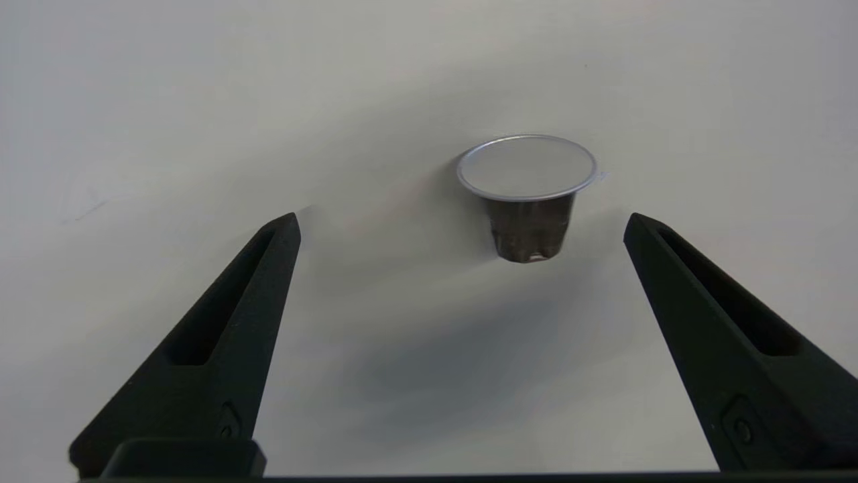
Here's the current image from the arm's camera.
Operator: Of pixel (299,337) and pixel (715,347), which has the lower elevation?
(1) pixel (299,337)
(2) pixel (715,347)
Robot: 1
